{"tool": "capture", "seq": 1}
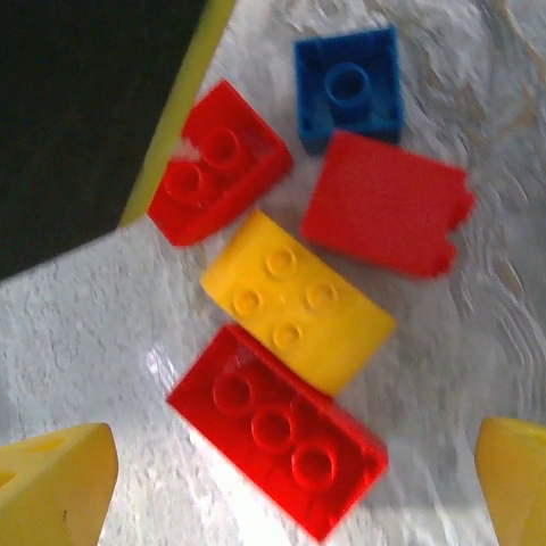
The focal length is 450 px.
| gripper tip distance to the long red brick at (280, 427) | 0.05 m |
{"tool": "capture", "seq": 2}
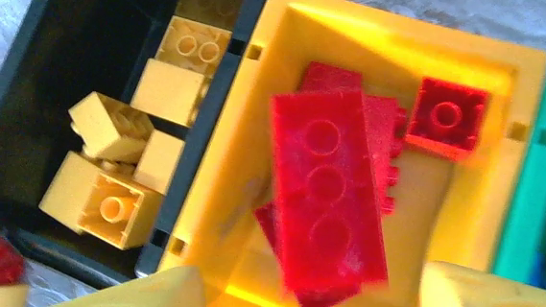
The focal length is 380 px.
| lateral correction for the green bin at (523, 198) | 0.08 m to the right |
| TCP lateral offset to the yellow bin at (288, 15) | 0.01 m to the left |
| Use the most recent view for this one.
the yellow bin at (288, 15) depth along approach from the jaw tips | 0.11 m |
